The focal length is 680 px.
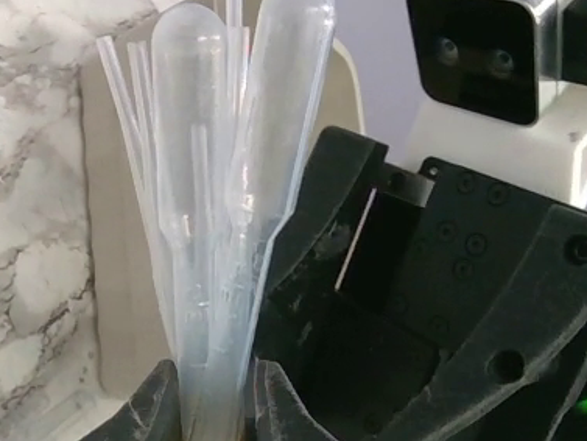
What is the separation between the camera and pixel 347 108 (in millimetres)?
584

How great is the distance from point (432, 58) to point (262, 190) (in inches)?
3.86

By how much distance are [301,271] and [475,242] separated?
0.050 metres

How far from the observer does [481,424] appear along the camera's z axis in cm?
18.1

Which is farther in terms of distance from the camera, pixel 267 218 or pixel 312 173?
pixel 312 173

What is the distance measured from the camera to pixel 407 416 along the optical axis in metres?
0.159

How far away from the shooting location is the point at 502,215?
0.190 metres

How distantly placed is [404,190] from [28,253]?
0.929 feet

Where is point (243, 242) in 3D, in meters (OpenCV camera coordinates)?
(-0.010, 0.004, 0.133)

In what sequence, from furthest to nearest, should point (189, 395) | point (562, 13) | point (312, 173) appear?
point (312, 173) → point (562, 13) → point (189, 395)

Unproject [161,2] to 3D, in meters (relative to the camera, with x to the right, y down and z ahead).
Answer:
(-0.118, -0.191, 0.610)

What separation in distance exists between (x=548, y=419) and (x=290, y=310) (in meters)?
0.076

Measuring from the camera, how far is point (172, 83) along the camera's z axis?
0.132 meters

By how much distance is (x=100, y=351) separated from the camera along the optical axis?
449 millimetres

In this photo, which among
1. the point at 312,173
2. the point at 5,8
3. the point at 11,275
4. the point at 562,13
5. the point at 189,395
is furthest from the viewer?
the point at 5,8

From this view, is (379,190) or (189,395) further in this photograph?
(379,190)

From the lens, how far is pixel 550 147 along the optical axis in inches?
7.85

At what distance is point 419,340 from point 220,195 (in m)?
0.094

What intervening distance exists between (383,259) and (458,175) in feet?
0.117

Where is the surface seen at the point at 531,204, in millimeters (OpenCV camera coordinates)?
(63, -4, 185)

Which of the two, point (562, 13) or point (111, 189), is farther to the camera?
point (111, 189)

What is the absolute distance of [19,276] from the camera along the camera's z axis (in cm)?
40.2

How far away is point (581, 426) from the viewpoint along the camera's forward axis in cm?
27.0
